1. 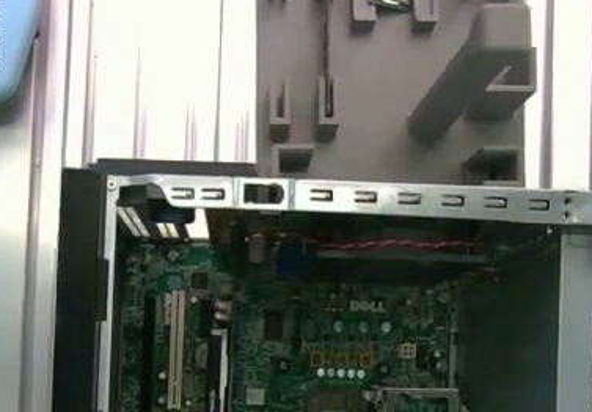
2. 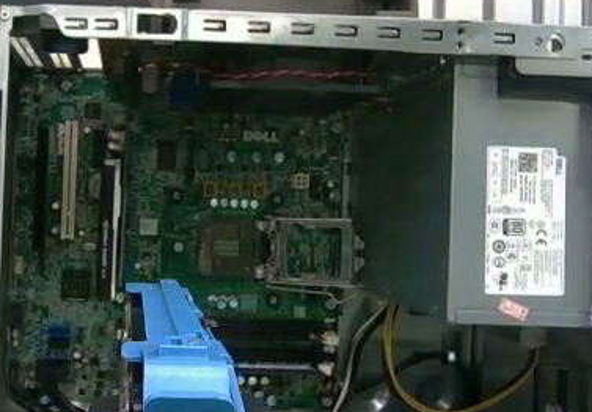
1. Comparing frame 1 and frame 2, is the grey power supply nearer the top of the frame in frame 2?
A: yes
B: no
A
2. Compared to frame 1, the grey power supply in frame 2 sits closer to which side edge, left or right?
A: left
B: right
A
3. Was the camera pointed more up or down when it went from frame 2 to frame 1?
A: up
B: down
A
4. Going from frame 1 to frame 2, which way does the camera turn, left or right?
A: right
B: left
A
